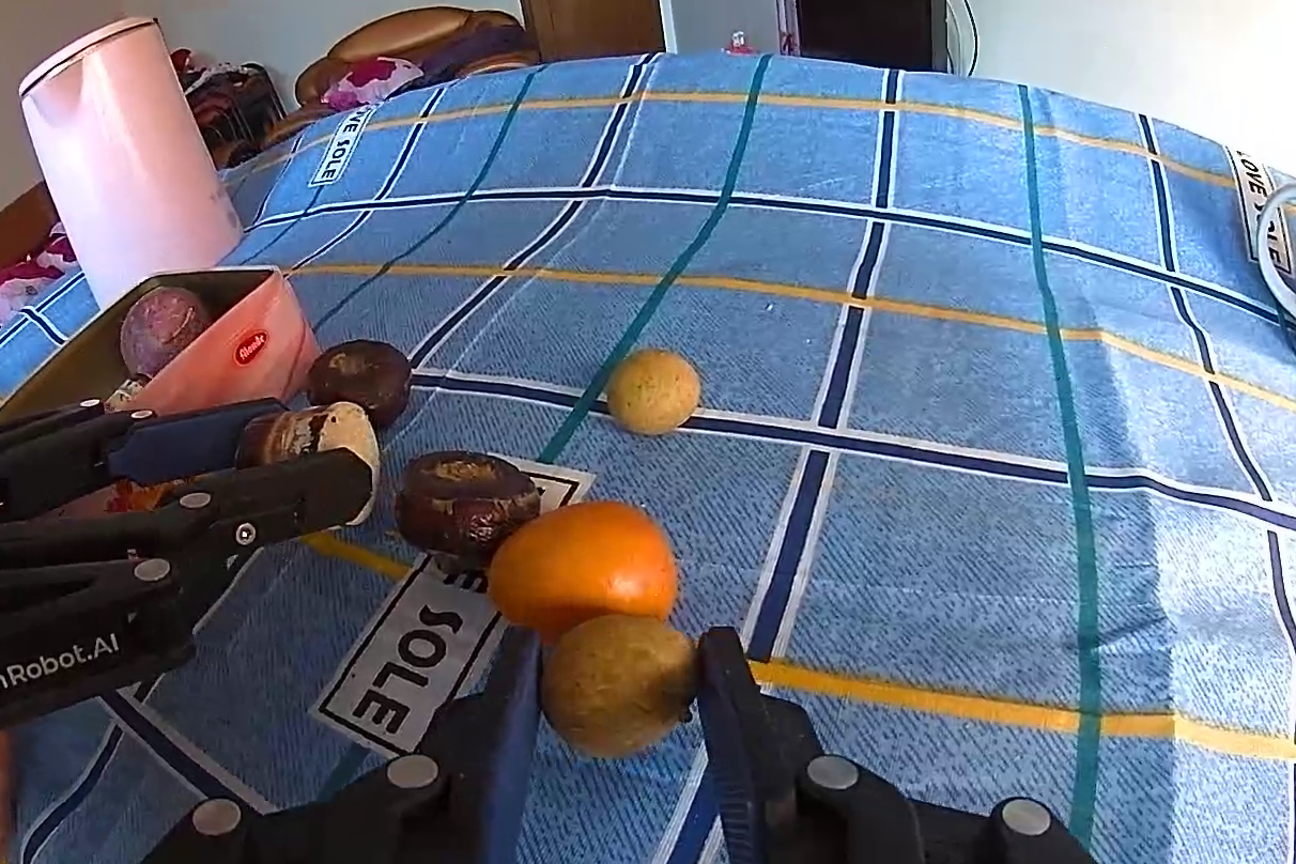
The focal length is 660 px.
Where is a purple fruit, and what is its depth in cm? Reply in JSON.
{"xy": [169, 317], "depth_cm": 25.1}
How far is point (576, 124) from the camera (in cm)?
35.6
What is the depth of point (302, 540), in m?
0.188
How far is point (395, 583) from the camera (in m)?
0.173
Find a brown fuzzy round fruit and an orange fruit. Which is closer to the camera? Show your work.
Brown fuzzy round fruit: pixel (366, 370), depth ≈ 21.7 cm
Orange fruit: pixel (580, 562), depth ≈ 13.3 cm
Comparison: 13.3 < 21.7
Closer to the camera: orange fruit
